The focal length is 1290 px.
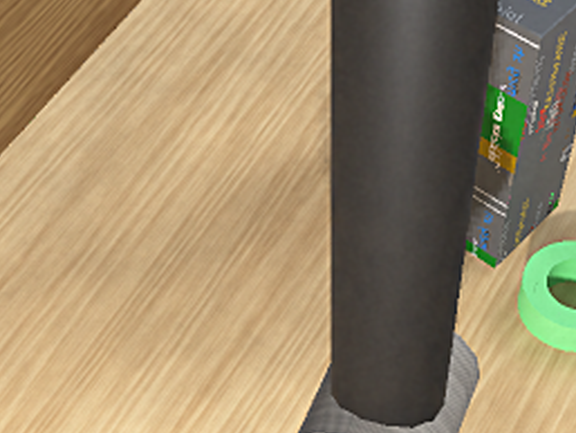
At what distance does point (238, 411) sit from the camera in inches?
24.58

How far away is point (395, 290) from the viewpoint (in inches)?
14.61

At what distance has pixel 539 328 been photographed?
0.646m

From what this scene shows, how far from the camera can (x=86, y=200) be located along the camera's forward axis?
712 mm

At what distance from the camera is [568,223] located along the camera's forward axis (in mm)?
699

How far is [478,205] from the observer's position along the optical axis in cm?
65.6
